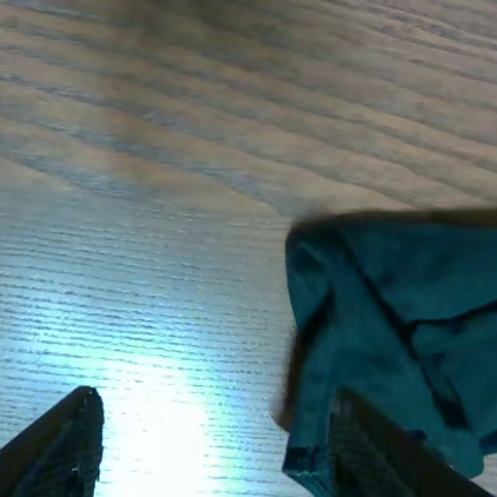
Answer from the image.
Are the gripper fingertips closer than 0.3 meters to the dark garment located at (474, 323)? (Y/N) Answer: Y
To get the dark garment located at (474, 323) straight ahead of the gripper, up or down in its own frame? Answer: down
